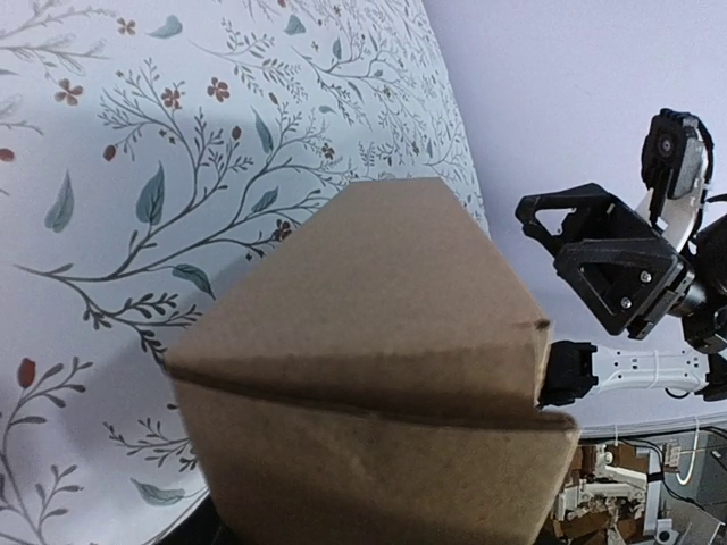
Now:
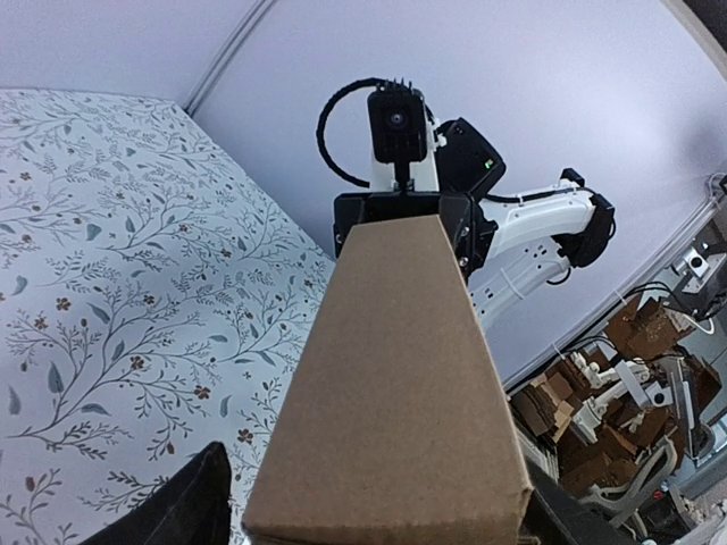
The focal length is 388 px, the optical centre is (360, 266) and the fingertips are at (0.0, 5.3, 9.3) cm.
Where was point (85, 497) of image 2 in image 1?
[115, 426]
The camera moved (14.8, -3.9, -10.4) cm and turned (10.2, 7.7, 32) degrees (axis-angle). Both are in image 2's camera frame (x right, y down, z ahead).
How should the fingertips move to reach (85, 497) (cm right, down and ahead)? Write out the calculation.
Same point in image 1: (115, 426)
Lens distortion: too large to triangulate
Depth ≈ 20.5 cm
Right of the camera ≈ -20.7 cm
Down from the camera ≈ 17.4 cm
Offset = (right, down, depth) - fingertips = (-20.7, 17.4, 20.5) - (0.0, 5.3, 9.3) = (-20.7, 12.1, 11.2) cm
If I closed now, would that point be between the fingertips? no
